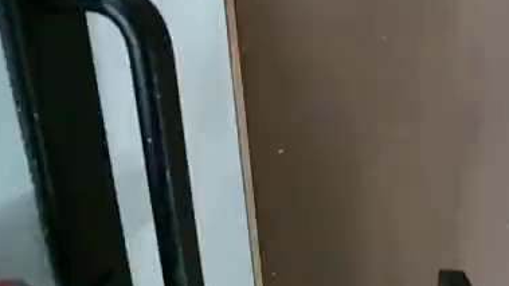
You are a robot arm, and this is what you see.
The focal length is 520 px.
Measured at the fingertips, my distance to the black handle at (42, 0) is 10.2 cm.
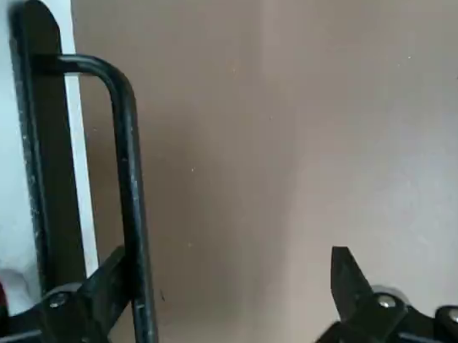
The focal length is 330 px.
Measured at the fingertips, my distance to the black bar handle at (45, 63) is 11.3 cm.
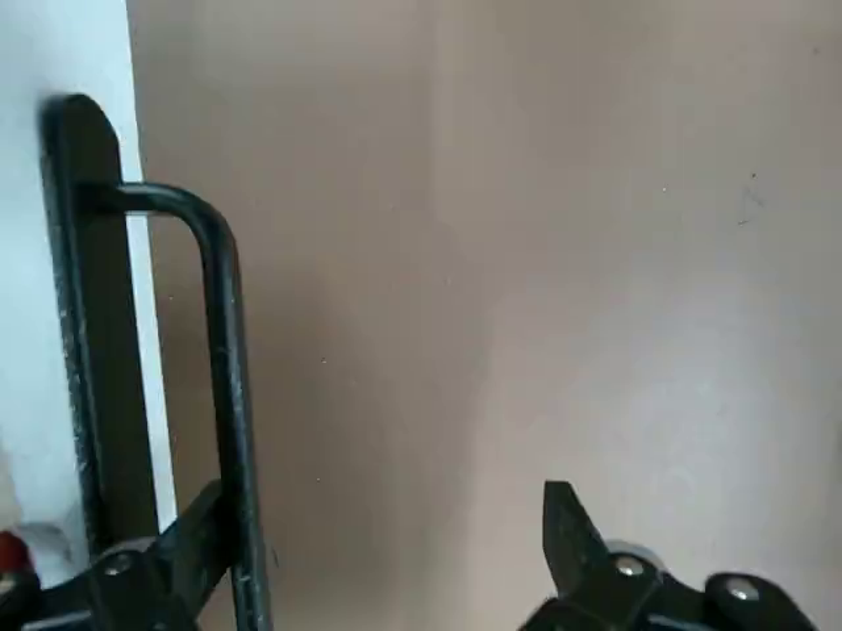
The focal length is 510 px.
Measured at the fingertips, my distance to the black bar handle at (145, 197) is 10.5 cm.
